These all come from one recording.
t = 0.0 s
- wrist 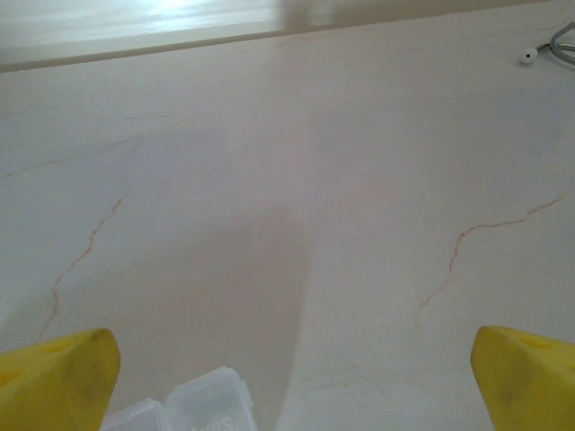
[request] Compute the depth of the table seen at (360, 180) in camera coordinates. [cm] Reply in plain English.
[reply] Somewhere near 23 cm.
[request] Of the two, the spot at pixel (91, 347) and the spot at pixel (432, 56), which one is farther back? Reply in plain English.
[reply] The spot at pixel (432, 56) sits farther back.
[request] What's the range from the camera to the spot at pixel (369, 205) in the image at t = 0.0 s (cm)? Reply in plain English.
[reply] Its depth is about 21 cm.
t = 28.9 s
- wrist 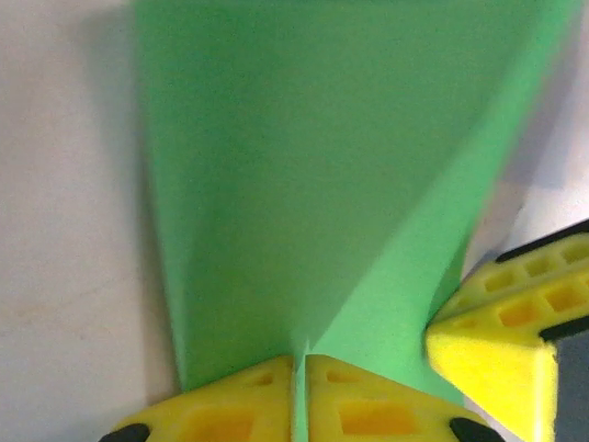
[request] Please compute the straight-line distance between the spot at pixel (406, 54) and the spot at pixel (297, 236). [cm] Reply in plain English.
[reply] Somewhere around 5 cm.
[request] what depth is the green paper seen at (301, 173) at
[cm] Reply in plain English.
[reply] 9 cm or so.
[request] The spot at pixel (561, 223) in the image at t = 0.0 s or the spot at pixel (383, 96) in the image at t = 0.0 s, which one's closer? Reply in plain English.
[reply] The spot at pixel (561, 223) in the image at t = 0.0 s.
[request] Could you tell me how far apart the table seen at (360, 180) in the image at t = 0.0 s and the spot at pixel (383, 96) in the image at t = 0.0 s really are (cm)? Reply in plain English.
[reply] Around 10 cm.
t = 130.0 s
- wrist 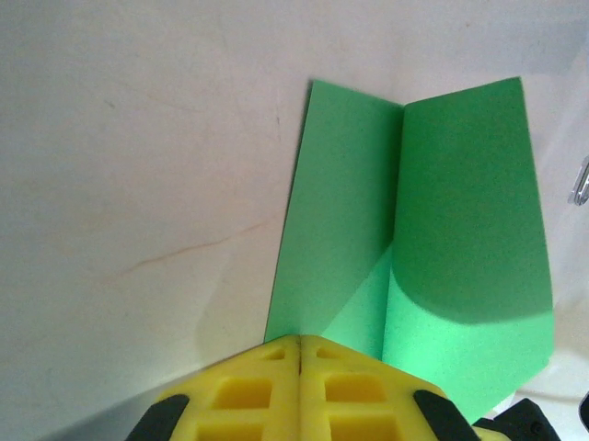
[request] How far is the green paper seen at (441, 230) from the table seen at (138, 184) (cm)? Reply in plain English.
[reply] That's roughly 7 cm.
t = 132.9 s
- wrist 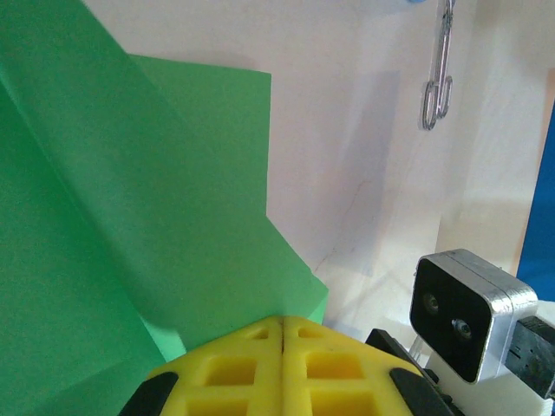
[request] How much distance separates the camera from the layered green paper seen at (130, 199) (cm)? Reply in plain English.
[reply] 7 cm.
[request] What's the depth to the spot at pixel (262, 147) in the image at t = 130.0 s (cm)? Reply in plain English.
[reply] It's 7 cm away.
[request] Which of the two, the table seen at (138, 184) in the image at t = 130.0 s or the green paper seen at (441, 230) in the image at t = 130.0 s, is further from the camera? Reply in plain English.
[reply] That's the green paper.
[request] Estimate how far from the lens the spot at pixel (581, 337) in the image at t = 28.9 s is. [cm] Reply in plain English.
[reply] It's roughly 10 cm from the lens.
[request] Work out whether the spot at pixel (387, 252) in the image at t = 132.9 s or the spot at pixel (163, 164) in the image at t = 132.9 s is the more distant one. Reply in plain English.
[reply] The spot at pixel (387, 252) in the image at t = 132.9 s is the more distant one.
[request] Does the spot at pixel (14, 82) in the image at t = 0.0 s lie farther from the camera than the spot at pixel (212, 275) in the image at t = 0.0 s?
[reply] yes
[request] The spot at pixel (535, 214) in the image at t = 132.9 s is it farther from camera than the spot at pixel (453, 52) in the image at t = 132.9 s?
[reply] yes
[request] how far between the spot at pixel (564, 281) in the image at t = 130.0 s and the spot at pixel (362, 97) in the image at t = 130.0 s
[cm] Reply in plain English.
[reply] About 60 cm apart.
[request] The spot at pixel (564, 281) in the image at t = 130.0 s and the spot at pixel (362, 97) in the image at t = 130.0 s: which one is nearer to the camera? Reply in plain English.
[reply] Pretty sure it's the spot at pixel (362, 97) in the image at t = 130.0 s.
